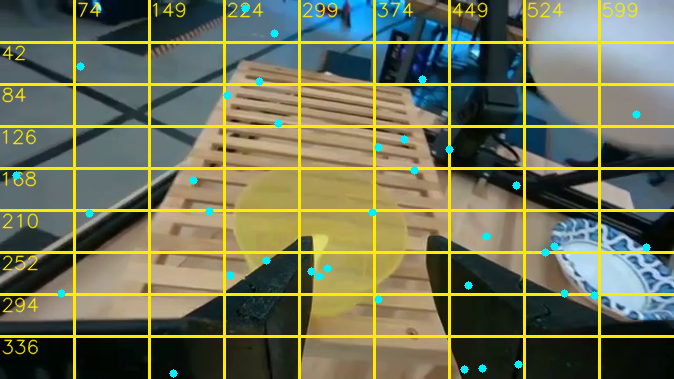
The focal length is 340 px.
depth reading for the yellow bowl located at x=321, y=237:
9.2 inches.
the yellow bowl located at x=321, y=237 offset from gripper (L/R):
0.9 inches to the left.
